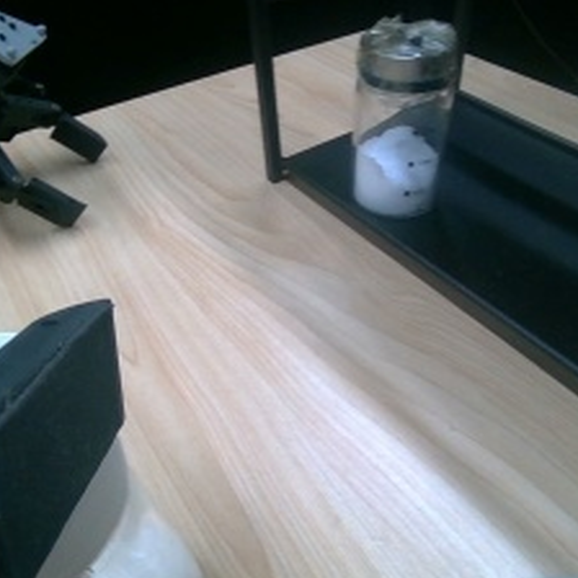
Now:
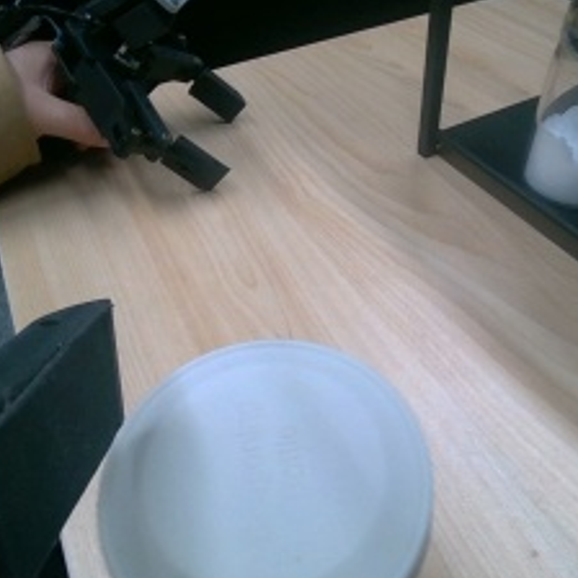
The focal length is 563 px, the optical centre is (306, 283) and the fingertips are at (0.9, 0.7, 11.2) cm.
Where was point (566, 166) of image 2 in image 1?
[380, 182]
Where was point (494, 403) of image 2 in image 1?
[315, 393]
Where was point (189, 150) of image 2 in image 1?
[43, 191]
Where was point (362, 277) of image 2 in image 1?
[205, 294]
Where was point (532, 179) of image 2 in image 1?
[358, 195]
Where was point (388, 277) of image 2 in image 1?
[229, 292]
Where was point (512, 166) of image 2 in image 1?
[342, 185]
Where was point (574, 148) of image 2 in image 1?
[384, 166]
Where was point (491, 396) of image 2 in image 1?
[312, 388]
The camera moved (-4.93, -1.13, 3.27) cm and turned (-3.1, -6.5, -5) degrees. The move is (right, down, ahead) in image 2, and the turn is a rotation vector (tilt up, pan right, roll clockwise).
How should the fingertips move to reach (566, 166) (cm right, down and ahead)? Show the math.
Match in image 1: (380, 182)
Lens distortion: small
Corrected for the turn = (380, 182) rotated by (3.1, 6.5, 5) degrees = (458, 157)
Shift in x = 458 - 566 = -108 px
Pixels from centre = 458 - 306 = 152 px
Depth = (focal length * move right - pixels from centre * move ahead) / shift = (563 * (-4.93) - 152 * 3.27) / (-108) = (-2775.59 - 497.04) / (-108) = -3272.63 / (-108) = 30.3 cm
Right of the camera = (x - centre x) * depth / focal length = (566 - 306) * 30.3 / 563 = 14.0 cm
Down from the camera = (y - centre y) * depth / focal length = (166 - 283) * 30.3 / 563 = -6.3 cm
From the fingertips = (right, down, depth) - fingertips = (14.0, -6.3, 30.3) - (0.9, 0.7, 11.2) = (13.1, -7.0, 19.1) cm
Between the fingers? no
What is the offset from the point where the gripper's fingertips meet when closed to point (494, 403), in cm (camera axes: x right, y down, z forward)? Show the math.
Match in image 1: (315, 393)
Lens distortion: small
Corrected for the turn = (315, 393) rotated by (3.1, 6.5, 5) degrees = (371, 366)
Shift in x = 371 - 494 = -123 px
Pixels from centre = 371 - 306 = 65 px
Depth = (focal length * move right - pixels from centre * move ahead) / shift = (563 * (-4.93) - 65 * 3.27) / (-123) = (-2775.59 - 212.55) / (-123) = -2988.14 / (-123) = 24.3 cm
Right of the camera = (x - centre x) * depth / focal length = (494 - 306) * 24.3 / 563 = 8.1 cm
Down from the camera = (y - centre y) * depth / focal length = (403 - 283) * 24.3 / 563 = 5.2 cm
From the fingertips = (right, down, depth) - fingertips = (8.1, 5.2, 24.3) - (0.9, 0.7, 11.2) = (7.2, 4.5, 13.1) cm
Between the fingers? no
